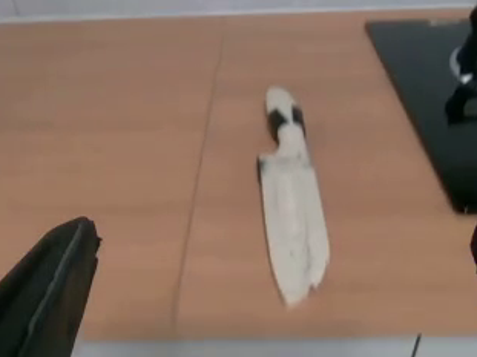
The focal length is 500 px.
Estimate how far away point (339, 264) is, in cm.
31.4
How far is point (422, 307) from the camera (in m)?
0.288
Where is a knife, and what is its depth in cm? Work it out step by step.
Pixel: (289, 181)
Endpoints: (263, 199), (317, 191)
Size in pixels = √((317 − 263)² + (199 − 191)²) = 55 px
Actual size ≈ 3.9 cm
Distance from the camera = focal length × actual size / size in pixels = 500 × 3.9 / 55 = 35.5 cm
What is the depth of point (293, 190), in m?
0.346
